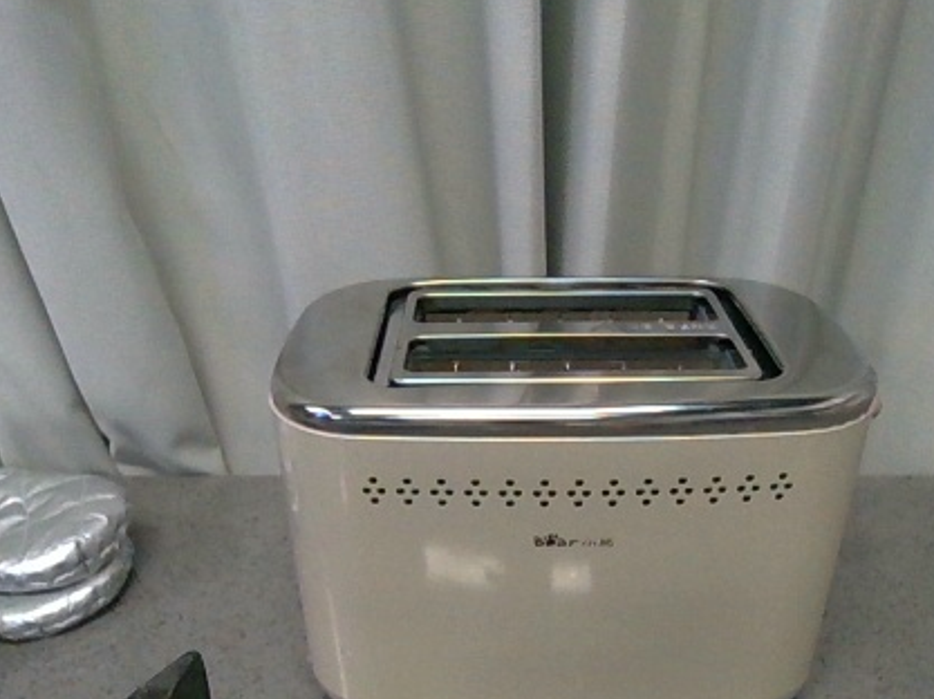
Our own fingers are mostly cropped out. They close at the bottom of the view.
For the fingers to line up with the toaster, the hand should shift 0.03 meters right.
Measured along the approach axis, the fingertips are short of the toaster by 0.22 meters.
